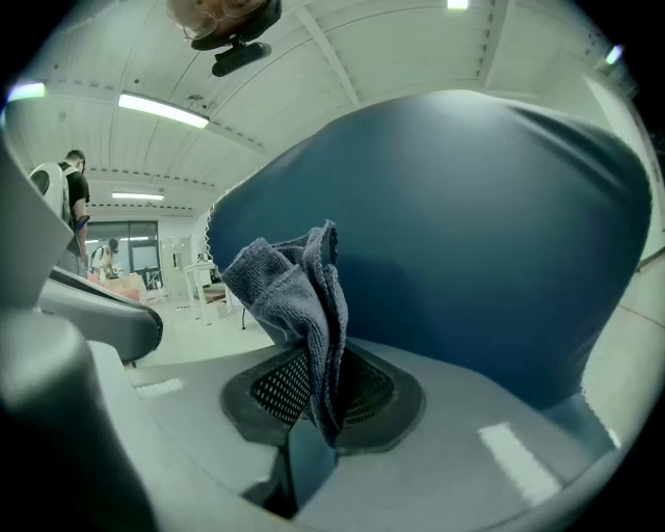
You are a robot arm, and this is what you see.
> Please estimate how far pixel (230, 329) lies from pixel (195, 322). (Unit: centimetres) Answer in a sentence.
The 3D distance between pixel (230, 329) and pixel (195, 322) comes to 83.1 centimetres.
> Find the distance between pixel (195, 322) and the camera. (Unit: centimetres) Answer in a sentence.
The distance between the lens and pixel (195, 322) is 165.1 centimetres.
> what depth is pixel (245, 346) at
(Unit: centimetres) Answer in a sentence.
From the viewpoint of this photo, pixel (245, 346) is 105.2 centimetres away.
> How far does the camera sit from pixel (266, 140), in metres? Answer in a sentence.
The camera sees pixel (266, 140) at a depth of 2.318 metres.
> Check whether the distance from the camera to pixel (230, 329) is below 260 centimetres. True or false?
true
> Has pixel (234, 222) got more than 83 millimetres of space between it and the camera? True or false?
true
